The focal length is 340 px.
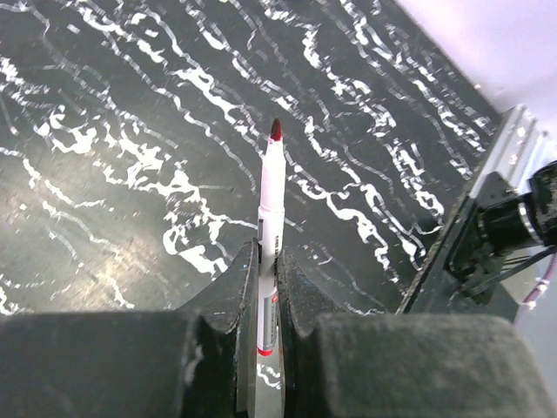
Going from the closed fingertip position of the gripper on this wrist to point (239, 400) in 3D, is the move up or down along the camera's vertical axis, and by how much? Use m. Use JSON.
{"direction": "down", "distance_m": 0.027}

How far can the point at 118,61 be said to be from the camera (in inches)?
12.39

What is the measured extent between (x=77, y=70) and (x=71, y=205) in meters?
0.125

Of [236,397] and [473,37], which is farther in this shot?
[473,37]

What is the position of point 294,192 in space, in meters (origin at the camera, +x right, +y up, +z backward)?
(0.022, 0.019, -0.345)

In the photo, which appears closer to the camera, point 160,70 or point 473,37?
point 160,70

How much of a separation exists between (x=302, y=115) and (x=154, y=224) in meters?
0.204

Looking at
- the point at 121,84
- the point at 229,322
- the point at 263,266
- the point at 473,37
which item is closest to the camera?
the point at 229,322

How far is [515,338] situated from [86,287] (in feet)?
0.880

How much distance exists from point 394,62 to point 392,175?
0.626ft

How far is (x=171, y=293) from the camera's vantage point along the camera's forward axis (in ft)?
0.877

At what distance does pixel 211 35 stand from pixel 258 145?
13.8 cm

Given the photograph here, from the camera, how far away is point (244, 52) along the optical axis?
0.380m

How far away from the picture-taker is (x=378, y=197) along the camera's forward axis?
0.388 m

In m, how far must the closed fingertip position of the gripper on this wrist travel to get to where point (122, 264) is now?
0.159

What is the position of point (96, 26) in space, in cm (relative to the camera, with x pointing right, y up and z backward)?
(-16.6, 17.3, -31.7)

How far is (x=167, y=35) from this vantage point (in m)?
0.346

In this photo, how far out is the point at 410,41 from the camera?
522 mm

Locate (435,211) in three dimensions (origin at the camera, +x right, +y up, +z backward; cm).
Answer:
(20.0, 0.0, -41.8)

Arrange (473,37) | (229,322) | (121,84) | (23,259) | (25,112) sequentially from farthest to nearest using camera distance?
1. (473,37)
2. (121,84)
3. (25,112)
4. (23,259)
5. (229,322)

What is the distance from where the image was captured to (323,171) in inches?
14.51

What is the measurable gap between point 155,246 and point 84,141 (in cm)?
10.5

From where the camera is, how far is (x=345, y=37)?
0.460 m

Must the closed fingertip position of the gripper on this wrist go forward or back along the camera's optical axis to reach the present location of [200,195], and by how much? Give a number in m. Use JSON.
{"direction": "forward", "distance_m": 0.154}

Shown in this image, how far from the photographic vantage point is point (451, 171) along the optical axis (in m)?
0.457

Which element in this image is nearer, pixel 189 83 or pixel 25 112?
pixel 25 112

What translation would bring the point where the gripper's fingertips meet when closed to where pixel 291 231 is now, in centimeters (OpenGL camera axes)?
(2.0, 0.0, -17.9)
